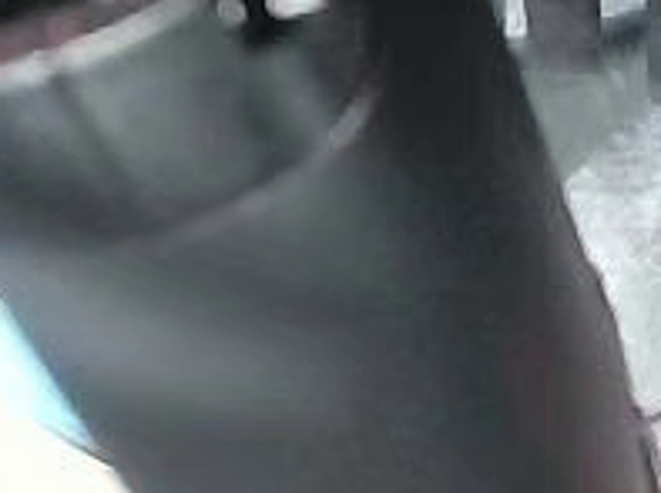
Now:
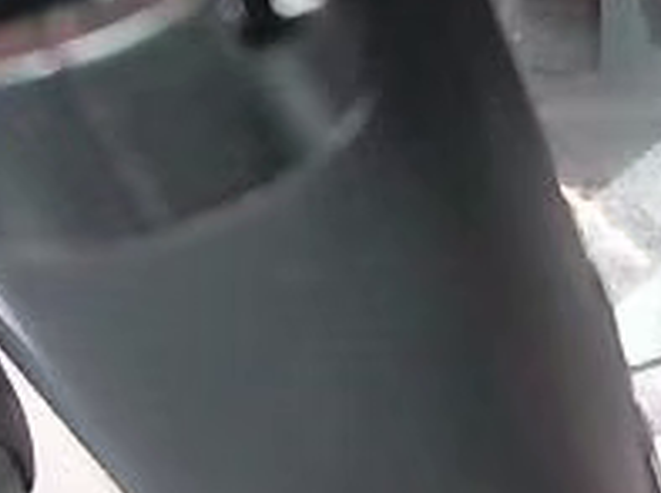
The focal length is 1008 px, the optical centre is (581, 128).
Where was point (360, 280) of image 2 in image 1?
on the gripper
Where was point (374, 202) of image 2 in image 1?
on the gripper
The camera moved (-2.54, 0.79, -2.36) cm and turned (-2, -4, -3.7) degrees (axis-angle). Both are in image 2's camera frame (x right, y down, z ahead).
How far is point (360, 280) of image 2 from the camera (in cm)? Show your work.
Match in image 1: it moves with the camera, so can't triangulate
Depth ≈ 5.8 cm
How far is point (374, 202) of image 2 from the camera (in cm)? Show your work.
Match in image 1: it moves with the camera, so can't triangulate
Depth ≈ 5.7 cm
